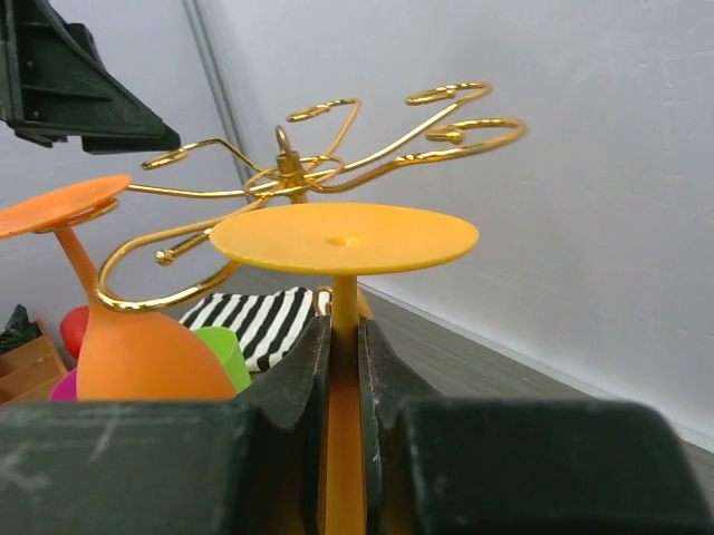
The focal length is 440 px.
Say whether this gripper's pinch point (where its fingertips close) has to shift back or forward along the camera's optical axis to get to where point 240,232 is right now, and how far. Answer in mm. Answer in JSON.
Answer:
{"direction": "back", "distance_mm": 27}

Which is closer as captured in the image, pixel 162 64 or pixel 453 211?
pixel 453 211

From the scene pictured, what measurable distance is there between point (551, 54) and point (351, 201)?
389 mm

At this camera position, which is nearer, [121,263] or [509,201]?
[509,201]

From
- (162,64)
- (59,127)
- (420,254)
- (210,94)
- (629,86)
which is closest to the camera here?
(420,254)

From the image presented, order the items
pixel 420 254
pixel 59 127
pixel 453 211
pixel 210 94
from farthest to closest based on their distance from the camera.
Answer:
pixel 210 94 → pixel 453 211 → pixel 59 127 → pixel 420 254

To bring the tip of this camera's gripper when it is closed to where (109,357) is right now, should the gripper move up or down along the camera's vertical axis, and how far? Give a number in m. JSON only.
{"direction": "down", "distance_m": 0.024}

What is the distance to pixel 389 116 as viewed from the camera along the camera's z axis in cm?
56.8

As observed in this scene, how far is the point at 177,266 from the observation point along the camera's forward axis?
0.94m

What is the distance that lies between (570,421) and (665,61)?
39.4cm

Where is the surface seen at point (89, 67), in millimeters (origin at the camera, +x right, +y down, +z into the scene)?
(-170, -133, 281)

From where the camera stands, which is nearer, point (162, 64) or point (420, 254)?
point (420, 254)

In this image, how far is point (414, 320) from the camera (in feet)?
2.12

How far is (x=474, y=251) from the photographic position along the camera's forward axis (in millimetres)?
551

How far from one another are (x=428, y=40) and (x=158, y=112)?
596 millimetres

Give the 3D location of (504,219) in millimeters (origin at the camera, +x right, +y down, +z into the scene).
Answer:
(173, -60, 493)

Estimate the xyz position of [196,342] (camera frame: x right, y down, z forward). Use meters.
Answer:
(-0.087, 0.040, 0.246)

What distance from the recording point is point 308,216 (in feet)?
0.47

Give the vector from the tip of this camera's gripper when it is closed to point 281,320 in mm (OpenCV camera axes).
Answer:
(-109, 59, 557)

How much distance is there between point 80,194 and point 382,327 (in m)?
0.48

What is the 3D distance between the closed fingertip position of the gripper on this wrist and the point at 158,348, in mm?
123

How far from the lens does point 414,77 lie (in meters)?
0.51

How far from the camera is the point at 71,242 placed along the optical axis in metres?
0.20

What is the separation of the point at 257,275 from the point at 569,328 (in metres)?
0.60

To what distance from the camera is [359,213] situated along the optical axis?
0.485ft

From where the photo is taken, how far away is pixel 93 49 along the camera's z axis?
1.163 ft

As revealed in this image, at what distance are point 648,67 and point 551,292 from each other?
238mm
